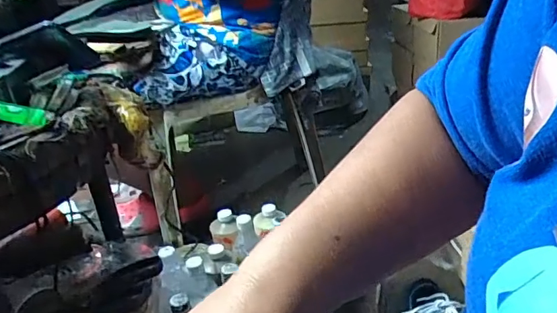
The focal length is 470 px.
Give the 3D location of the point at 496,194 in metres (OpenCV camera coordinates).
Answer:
(0.096, 0.017, 0.199)

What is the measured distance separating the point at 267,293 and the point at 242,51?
2.609 feet

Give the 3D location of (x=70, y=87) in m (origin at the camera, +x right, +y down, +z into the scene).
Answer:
(-0.227, -0.076, 0.544)

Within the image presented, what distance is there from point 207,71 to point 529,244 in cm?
85.7

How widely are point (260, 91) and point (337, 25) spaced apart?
0.949 metres

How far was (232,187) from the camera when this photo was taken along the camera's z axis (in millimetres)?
1397

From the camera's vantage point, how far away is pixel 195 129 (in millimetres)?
1713

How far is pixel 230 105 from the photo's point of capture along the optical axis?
41.89 inches

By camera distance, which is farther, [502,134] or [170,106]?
[170,106]

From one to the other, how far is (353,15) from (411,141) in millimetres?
1768

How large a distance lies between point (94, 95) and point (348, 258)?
1.378 feet

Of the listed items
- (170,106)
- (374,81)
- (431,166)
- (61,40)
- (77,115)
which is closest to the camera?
(431,166)

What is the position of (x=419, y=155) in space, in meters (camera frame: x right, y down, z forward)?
(0.086, 0.000, 0.282)

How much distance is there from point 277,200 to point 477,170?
1.177m

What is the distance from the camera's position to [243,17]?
0.958 metres

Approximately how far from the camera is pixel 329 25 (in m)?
1.834

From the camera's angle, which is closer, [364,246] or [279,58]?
[364,246]

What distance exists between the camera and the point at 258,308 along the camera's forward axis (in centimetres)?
22.8

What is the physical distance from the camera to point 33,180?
44.8 centimetres

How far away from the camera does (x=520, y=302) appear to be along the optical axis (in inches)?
6.04

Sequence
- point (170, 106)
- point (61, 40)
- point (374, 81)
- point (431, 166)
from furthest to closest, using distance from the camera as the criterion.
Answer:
1. point (374, 81)
2. point (170, 106)
3. point (61, 40)
4. point (431, 166)

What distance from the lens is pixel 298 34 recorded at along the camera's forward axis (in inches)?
40.36

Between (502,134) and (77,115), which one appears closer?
(502,134)
